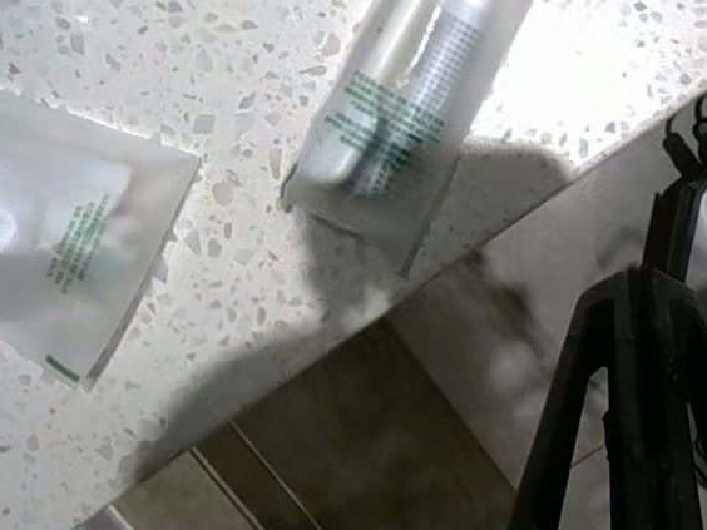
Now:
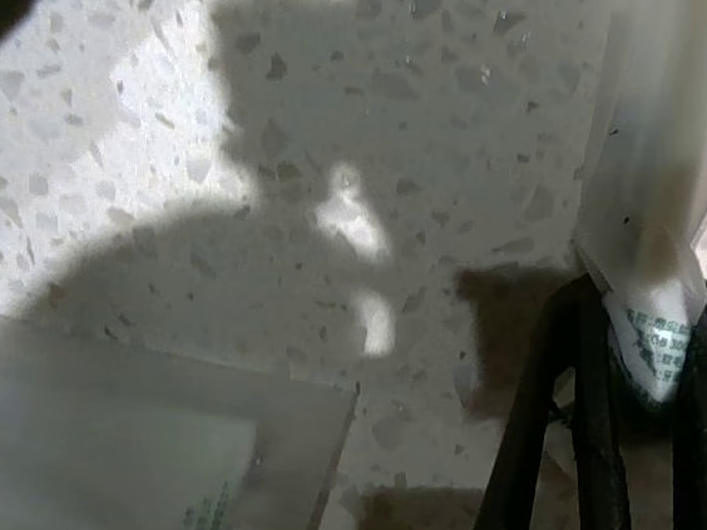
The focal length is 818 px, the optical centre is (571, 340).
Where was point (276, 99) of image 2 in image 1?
out of view
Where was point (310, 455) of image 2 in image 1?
[166, 195]
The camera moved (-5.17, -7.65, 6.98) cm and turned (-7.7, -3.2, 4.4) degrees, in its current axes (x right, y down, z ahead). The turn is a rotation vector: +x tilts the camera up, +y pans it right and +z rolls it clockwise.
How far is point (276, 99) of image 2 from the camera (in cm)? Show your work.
Match in image 1: out of view, so can't triangulate
Estimated depth ≈ 12.2 cm
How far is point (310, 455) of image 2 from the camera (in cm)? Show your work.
Match in image 1: (166, 195)
Lens distortion: small
With the camera's turn undone = (166, 195) rotated by (7.7, 3.2, -4.4) degrees = (196, 114)
Shift in y = 114 - 455 = -341 px
Pixels from centre = 114 - 340 = -226 px
Depth = (focal length · move down - pixels from centre · move ahead) / shift = (818 · (-7.65) - (-226) · 6.98) / (-341) = (-6257.7 - (-1577.48)) / (-341) = -4680.22 / (-341) = 13.7 cm
